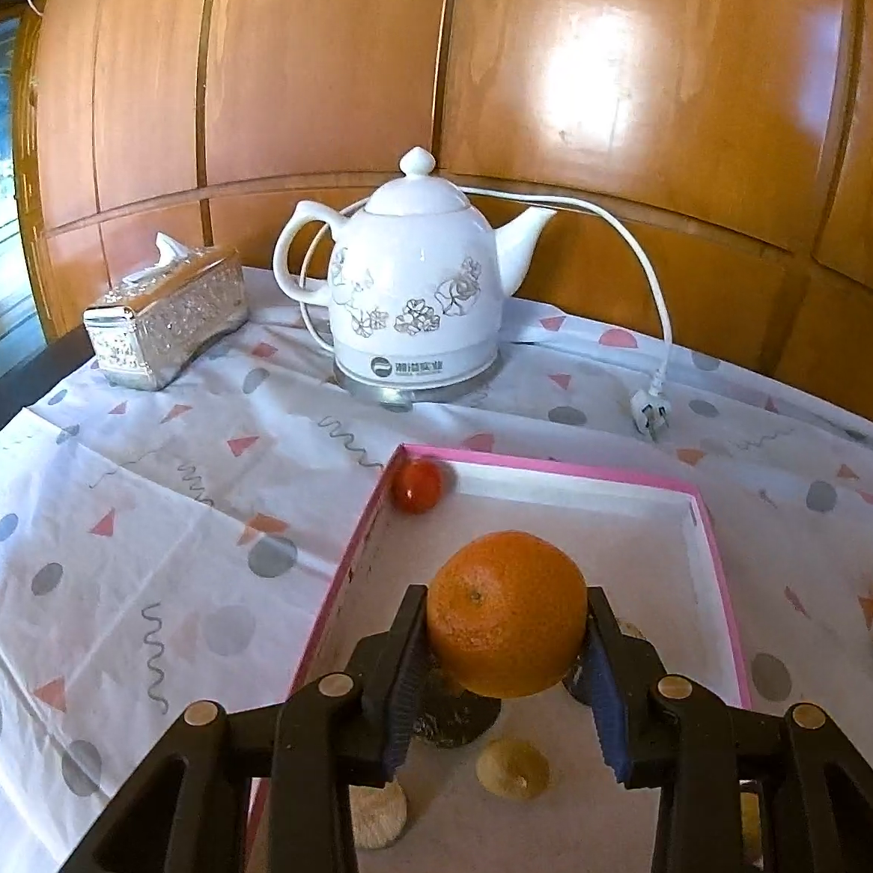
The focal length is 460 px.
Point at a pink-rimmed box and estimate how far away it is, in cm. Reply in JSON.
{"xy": [645, 551], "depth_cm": 25.7}
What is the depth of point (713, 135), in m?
0.30
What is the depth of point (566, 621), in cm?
9.8
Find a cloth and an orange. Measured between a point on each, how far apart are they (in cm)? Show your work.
Cloth: pixel (133, 554), depth ~ 21.8 cm
Orange: pixel (508, 614), depth ~ 9.5 cm
Difference in the image plane ~ 23.4 cm
Depth difference = 21.8 - 9.5 = 12.3 cm
Distance = sqrt(difference in the image plane**2 + depth difference**2) = sqrt(23.4**2 + 12.3**2) = 26.4 cm
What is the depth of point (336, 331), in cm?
34.1
